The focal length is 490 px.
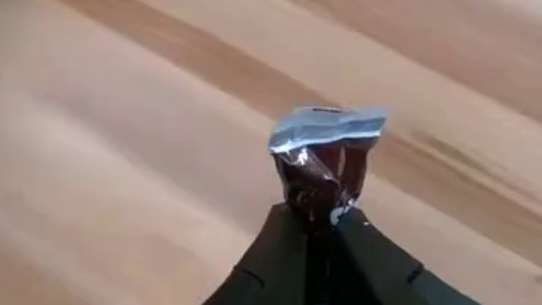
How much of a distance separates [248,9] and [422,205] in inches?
4.00

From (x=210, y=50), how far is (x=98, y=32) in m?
0.052

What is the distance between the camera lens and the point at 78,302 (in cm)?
20.4

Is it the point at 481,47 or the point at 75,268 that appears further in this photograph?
the point at 75,268

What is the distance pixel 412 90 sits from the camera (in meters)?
0.179

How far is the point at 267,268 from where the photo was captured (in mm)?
76

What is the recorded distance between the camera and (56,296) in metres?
0.206

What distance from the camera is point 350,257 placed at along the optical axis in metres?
0.079

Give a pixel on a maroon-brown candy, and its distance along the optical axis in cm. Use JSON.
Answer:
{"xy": [326, 167], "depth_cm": 9.8}

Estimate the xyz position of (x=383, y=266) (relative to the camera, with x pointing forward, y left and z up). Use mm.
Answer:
(75, -17, -18)

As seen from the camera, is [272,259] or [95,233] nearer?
[272,259]

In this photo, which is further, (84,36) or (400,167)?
(84,36)

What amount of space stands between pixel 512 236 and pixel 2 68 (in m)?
0.222

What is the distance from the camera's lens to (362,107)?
0.598 ft

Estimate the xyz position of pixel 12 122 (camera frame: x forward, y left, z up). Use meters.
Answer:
(0.216, 0.114, 0.013)

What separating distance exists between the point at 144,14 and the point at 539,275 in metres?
0.182

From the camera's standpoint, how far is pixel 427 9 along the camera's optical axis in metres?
0.180

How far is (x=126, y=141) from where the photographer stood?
0.203m
